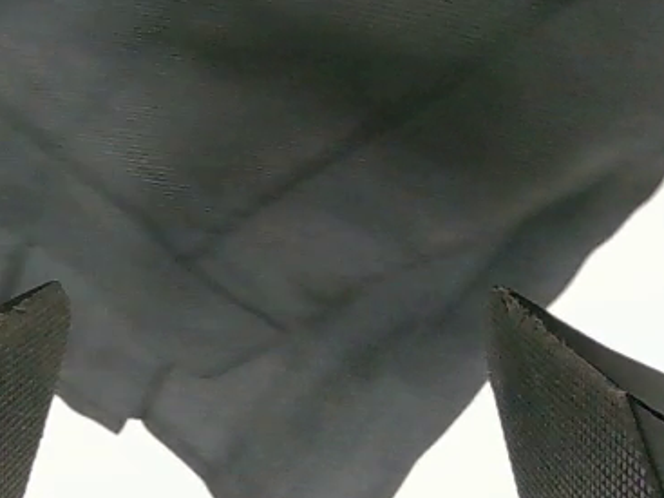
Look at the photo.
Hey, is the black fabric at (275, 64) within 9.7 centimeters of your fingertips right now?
yes

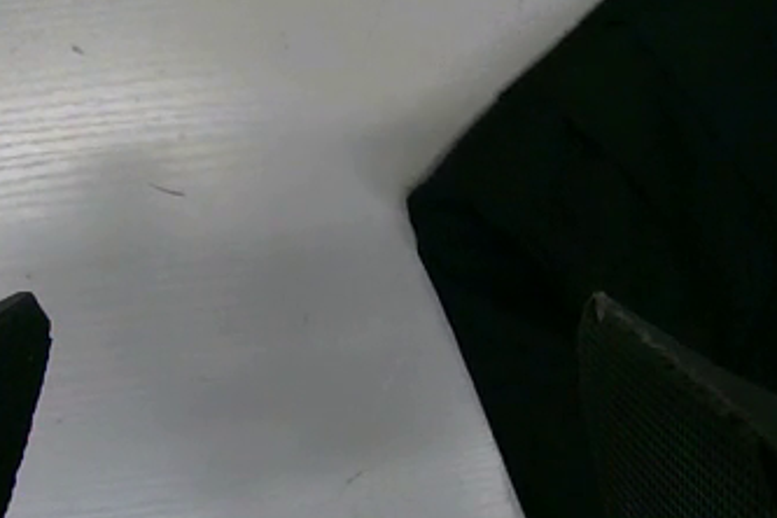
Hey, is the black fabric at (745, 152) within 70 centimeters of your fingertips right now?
yes

